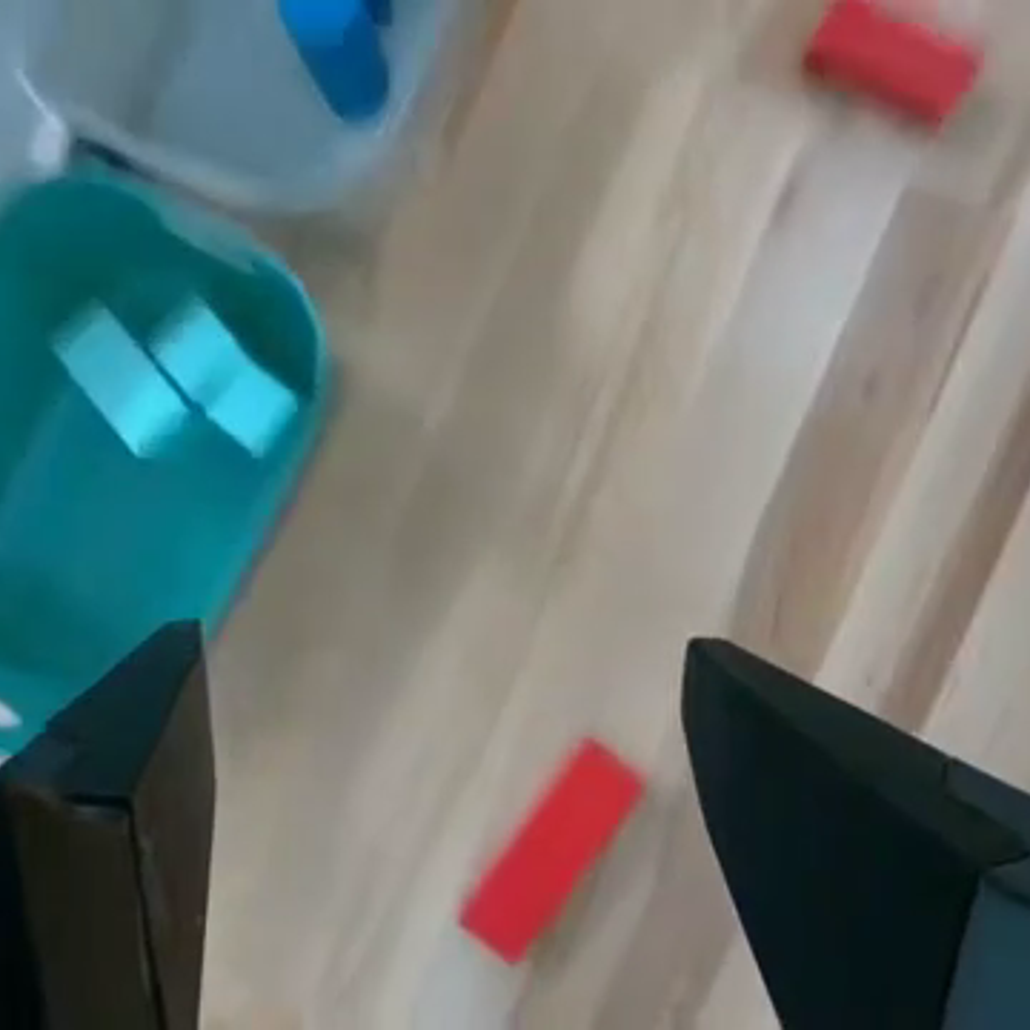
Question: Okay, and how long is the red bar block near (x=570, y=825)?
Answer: 9 cm

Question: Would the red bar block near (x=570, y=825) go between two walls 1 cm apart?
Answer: No

